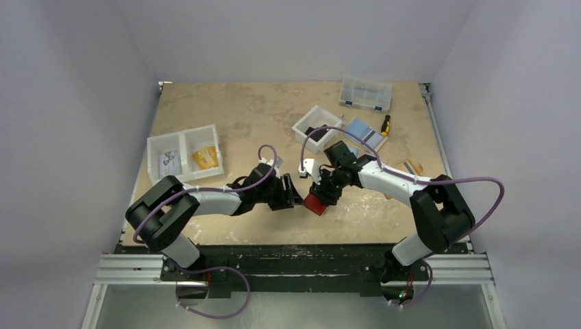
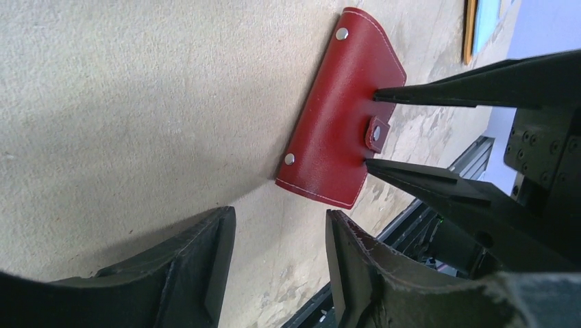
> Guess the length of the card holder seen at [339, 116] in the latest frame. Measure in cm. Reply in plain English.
close to 10.6 cm
